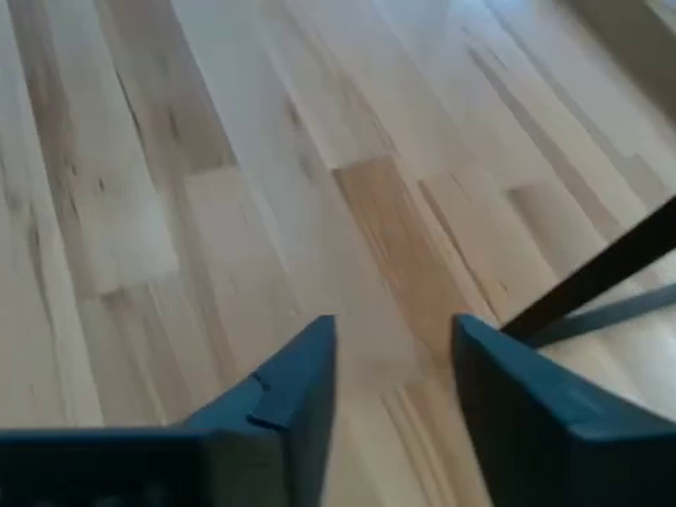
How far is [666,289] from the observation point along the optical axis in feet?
0.818

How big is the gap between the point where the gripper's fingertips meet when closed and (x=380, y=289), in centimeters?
11.4

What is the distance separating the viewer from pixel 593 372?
220mm

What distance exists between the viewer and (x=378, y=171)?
0.837 ft

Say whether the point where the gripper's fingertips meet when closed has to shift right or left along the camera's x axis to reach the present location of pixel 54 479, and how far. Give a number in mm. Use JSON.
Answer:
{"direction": "left", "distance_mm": 38}

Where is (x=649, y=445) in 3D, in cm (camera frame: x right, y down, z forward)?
(3.1, 1.9, 4.3)

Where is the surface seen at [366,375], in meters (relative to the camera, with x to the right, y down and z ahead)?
(0.013, 0.054, 0.203)

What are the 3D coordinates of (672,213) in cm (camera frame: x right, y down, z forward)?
(8.8, -1.1, 11.5)

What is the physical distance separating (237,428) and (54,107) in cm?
24.9

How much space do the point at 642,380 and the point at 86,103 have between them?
12.68 inches

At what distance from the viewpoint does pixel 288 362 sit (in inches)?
3.10

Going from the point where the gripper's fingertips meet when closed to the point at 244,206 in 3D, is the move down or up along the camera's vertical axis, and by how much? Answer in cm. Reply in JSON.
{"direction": "up", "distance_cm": 4.2}

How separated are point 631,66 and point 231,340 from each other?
1.159ft

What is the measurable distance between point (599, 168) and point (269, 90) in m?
0.212

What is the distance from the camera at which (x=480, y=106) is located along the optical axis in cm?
29.2

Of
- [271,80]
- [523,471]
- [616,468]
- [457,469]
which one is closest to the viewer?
[616,468]

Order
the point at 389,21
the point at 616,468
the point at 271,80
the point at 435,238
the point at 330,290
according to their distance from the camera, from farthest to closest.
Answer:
the point at 389,21 → the point at 271,80 → the point at 435,238 → the point at 330,290 → the point at 616,468

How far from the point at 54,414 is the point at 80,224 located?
3.31 inches

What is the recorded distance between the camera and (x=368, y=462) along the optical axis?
0.613 ft

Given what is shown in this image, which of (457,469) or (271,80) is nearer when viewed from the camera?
(457,469)

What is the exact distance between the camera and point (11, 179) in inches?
8.67

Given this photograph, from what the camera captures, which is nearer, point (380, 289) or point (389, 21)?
point (380, 289)

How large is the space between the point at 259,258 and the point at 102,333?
74 millimetres

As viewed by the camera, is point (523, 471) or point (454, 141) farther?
point (454, 141)

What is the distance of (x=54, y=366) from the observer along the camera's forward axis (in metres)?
0.186

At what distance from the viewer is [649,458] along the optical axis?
4.3 centimetres

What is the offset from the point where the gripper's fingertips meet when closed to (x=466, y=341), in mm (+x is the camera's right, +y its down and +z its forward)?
(11, -1, -17)
